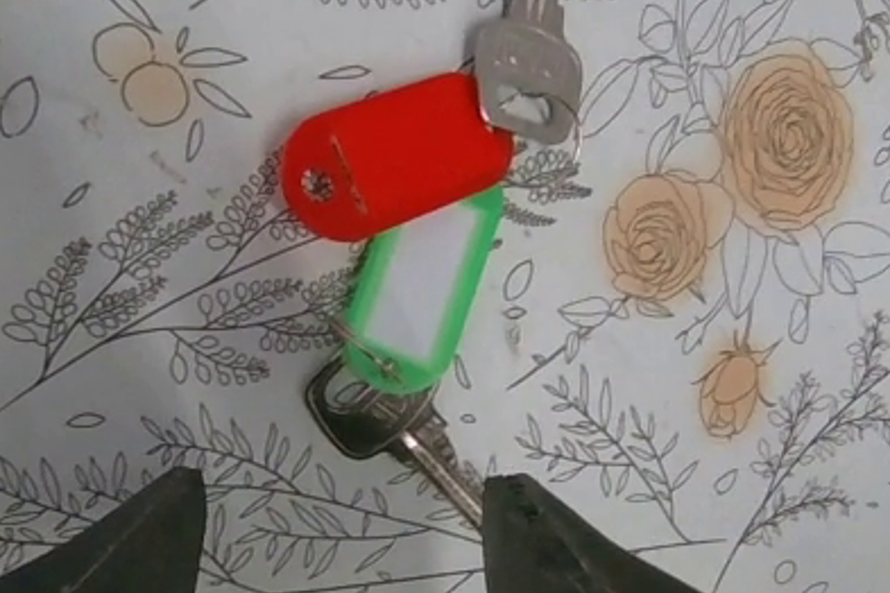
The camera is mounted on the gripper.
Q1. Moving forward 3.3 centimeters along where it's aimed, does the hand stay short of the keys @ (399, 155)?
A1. yep

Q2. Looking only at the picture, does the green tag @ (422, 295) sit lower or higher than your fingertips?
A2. In the picture, the green tag @ (422, 295) appears higher than the fingertips.

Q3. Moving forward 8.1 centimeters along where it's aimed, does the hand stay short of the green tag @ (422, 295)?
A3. nope

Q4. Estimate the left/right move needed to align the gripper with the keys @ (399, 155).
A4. Roughly 0.010 meters to the right for the keys @ (399, 155).

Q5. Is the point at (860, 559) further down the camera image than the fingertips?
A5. Yep.

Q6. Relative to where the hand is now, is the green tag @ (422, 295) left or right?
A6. Right for the green tag @ (422, 295).

